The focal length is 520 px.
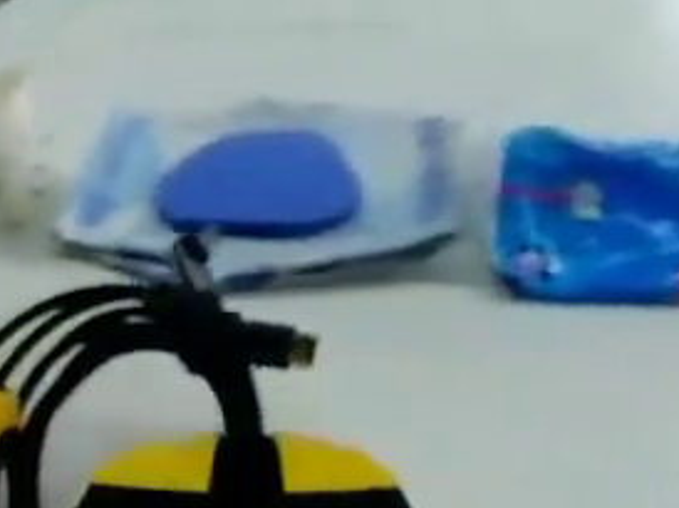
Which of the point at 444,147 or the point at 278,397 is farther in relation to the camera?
the point at 444,147

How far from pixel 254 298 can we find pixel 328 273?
0.114ft

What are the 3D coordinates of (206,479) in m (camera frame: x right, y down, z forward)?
(-0.022, 0.041, 0.086)

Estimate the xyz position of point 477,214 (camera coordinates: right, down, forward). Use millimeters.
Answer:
(67, -18, 249)

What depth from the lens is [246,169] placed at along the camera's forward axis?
0.27 meters

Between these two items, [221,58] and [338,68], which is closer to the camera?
[338,68]

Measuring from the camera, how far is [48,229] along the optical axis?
27.8cm

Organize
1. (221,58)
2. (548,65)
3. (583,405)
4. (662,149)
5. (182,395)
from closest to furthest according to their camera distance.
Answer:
1. (583,405)
2. (182,395)
3. (662,149)
4. (548,65)
5. (221,58)

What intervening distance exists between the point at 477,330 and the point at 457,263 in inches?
1.41

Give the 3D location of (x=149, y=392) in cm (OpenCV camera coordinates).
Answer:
(-7.5, 5.8, 20.0)

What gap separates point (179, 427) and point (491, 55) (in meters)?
0.32

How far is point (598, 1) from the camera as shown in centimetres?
40.9

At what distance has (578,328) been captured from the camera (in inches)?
7.88

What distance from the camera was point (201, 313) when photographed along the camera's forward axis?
144 mm

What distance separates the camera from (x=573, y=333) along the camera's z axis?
0.651 feet

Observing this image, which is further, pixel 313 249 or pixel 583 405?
pixel 313 249

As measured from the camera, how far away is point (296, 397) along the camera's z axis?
194mm

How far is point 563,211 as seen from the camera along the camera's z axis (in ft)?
0.73

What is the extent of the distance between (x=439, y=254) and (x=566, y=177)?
0.07 m

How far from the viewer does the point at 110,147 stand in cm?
28.3

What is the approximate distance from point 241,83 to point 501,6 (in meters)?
0.24

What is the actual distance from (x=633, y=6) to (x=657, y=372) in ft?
1.24

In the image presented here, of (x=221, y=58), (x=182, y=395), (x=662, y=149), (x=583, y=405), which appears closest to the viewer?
(x=583, y=405)
